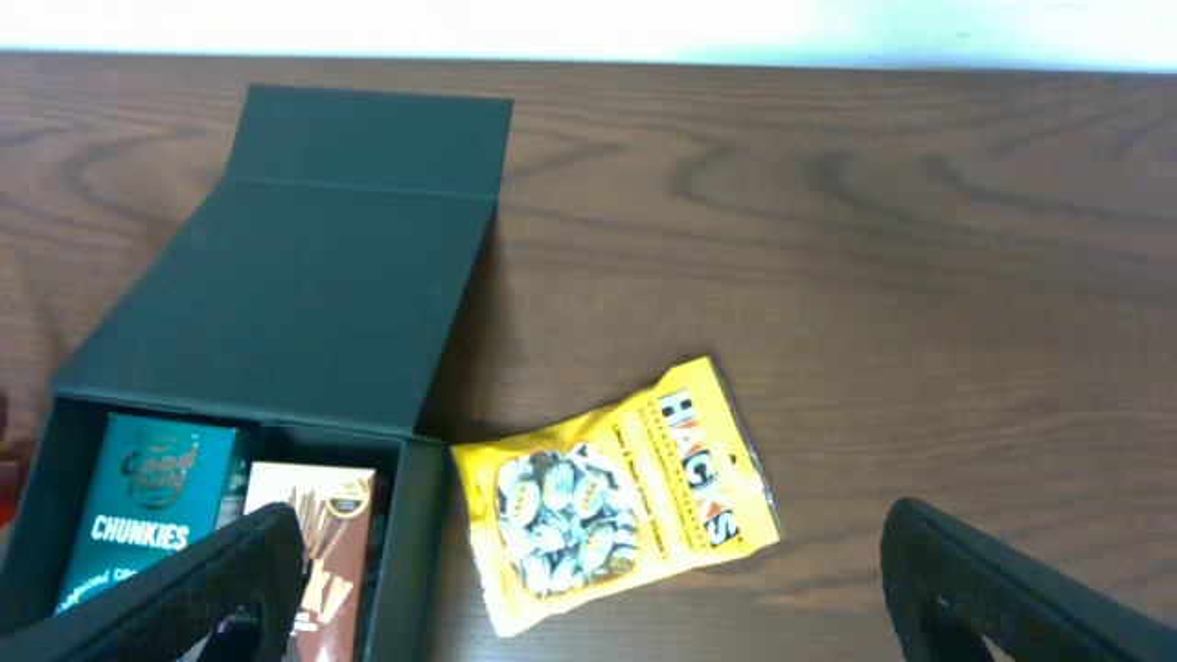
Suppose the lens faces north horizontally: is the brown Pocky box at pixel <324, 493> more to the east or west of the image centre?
west
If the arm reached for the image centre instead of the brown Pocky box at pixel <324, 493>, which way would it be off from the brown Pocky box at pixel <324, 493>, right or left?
right
